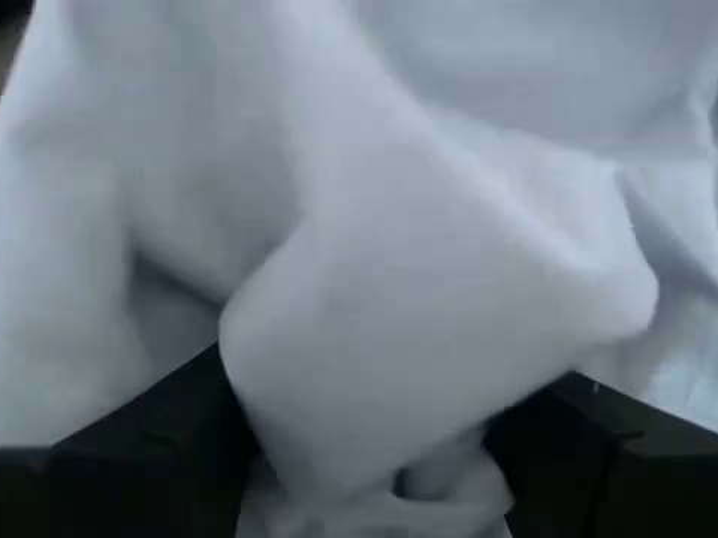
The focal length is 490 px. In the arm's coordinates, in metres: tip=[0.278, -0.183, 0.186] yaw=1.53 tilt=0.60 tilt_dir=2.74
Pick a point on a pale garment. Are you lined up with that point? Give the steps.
Pale garment: at (343, 419)
Spot straight below the gripper: (358, 351)
Offset right in the image ~ -0.013 m
Offset up in the image ~ -0.011 m
Image right, in the arm's axes = (cos(yaw), sin(yaw)) = (cos(1.53), sin(1.53)) = (0.041, 0.999)
Image up, in the arm's axes = (-sin(yaw), cos(yaw)) = (-0.999, 0.041)
Move = offset right * image right + offset up * image up = -0.013 * (0.041, 0.999) + (-0.011) * (-0.999, 0.041) = (0.010, -0.013) m
Goal = tip + move = (0.278, -0.183) + (0.010, -0.013) = (0.288, -0.196) m
Length of the move = sqrt(0.010**2 + (-0.013)**2) = 0.016 m
Lined up (within 0.02 m)? 0.016 < 0.02, so yes
